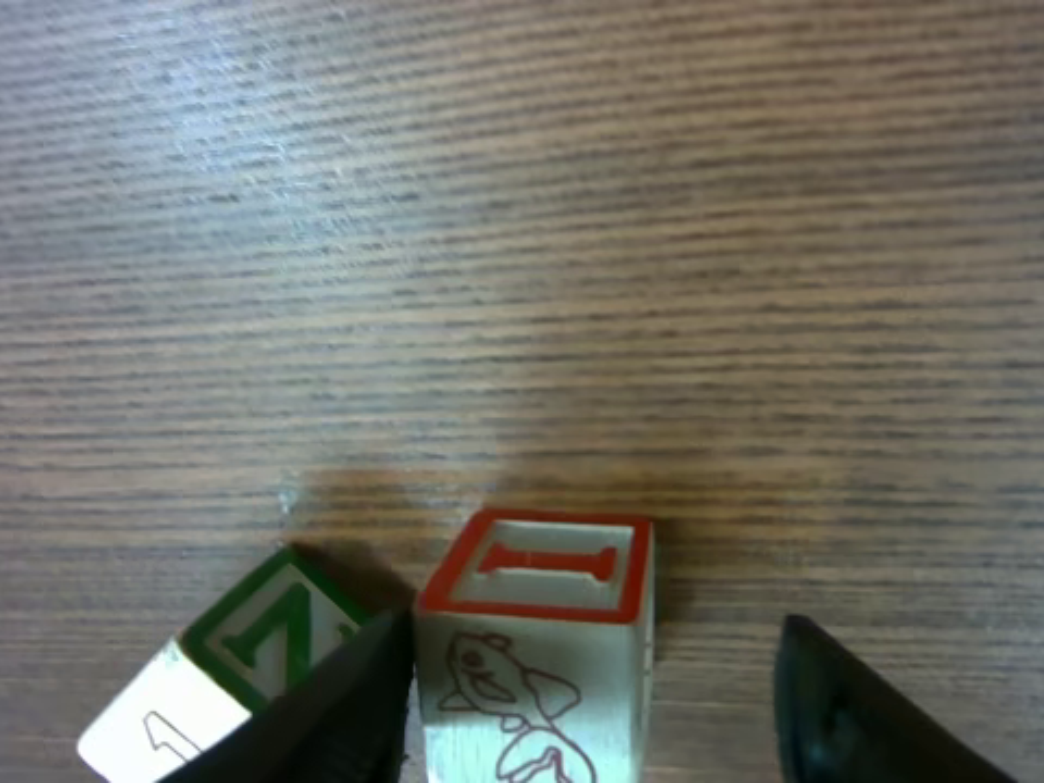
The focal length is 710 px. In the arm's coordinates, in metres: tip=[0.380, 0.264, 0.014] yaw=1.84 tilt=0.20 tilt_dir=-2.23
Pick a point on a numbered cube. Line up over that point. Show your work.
Numbered cube: at (536, 601)
Where the gripper would land: (592, 648)
Offset right in the picture ≈ -0.007 m
Offset up in the picture ≈ 0.008 m
Picture right, in the arm's axes = (cos(yaw), sin(yaw)) = (cos(1.84), sin(1.84)) = (-0.266, 0.964)
Picture up, in the arm's axes = (-sin(yaw), cos(yaw)) = (-0.964, -0.266)
Move = offset right × picture right + offset up × picture up = -0.007 × (-0.266, 0.964) + 0.008 × (-0.964, -0.266) = (-0.006, -0.009) m
Goal = tip + move = (0.380, 0.264) + (-0.006, -0.009) = (0.374, 0.255) m
Distance to move = √((-0.006)² + (-0.009)²) = 0.011 m
Lined up to begin with (within 0.02 m)? 0.011 < 0.02, so yes
